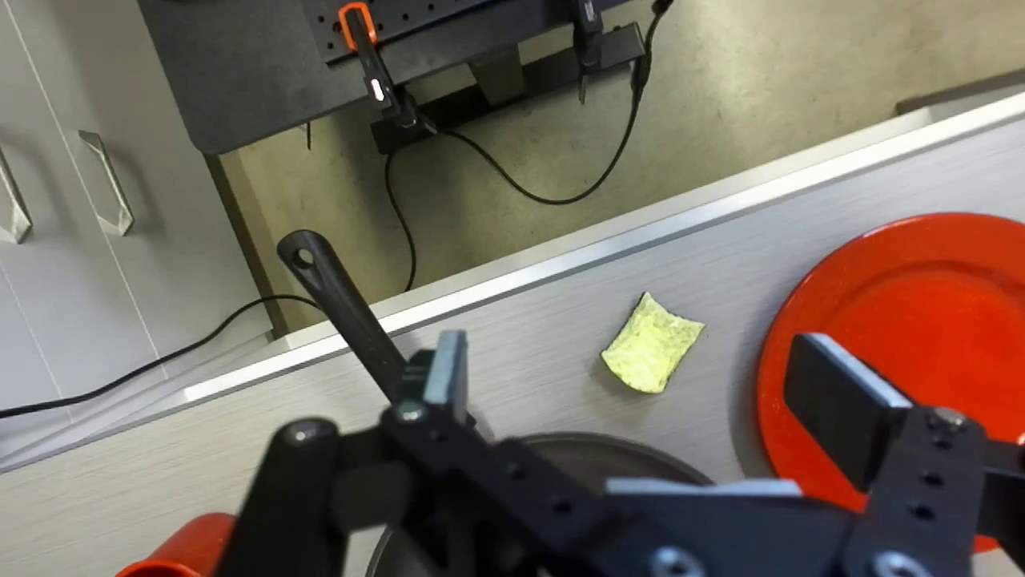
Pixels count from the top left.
<question>What distance separates the sponge from the camera?
Options: 44.1 cm | 85.1 cm | 316.6 cm | 164.1 cm</question>
<answer>44.1 cm</answer>
<question>How wide is the sponge from the gripper's point of view?
Options: 8.3 cm | 5.1 cm</question>
<answer>5.1 cm</answer>
<question>How far apart, point to point, are the sponge seen at x=653, y=344 and the pan seen at x=604, y=457?
Options: 6.0 cm | 9.9 cm</question>
<answer>9.9 cm</answer>
